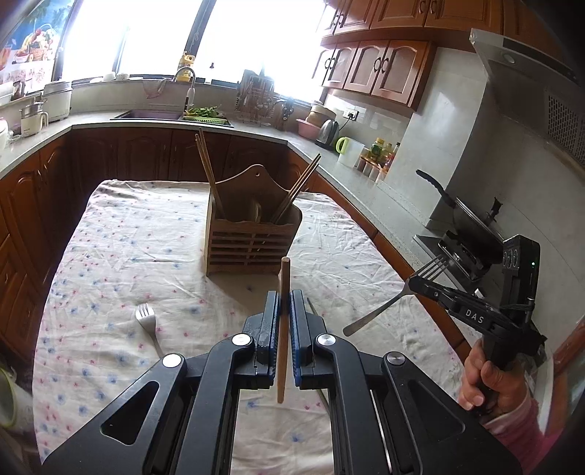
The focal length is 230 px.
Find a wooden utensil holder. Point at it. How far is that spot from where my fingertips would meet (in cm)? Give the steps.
Where the fingertips would meet: at (281, 298), depth: about 13.1 cm
Wooden utensil holder: at (244, 246), depth: about 36.6 cm
Forward = object depth - fingertip depth = 36.6 - 13.1 = 23.5 cm
Right of the fingertips: about -5.9 cm
Down from the fingertips: about -2.4 cm
Distance = sqrt(forward^2 + right^2 + down^2) = sqrt(23.5^2 + (-5.9)^2 + (-2.4)^2) = 24.3 cm
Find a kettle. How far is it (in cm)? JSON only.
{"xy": [328, 136], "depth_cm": 146.6}
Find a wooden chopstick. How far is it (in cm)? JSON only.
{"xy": [200, 140], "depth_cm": 29.6}
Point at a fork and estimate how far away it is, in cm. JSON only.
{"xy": [145, 315], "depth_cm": 26.4}
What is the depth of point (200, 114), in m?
1.225
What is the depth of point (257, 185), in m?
0.374
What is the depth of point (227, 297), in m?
0.356
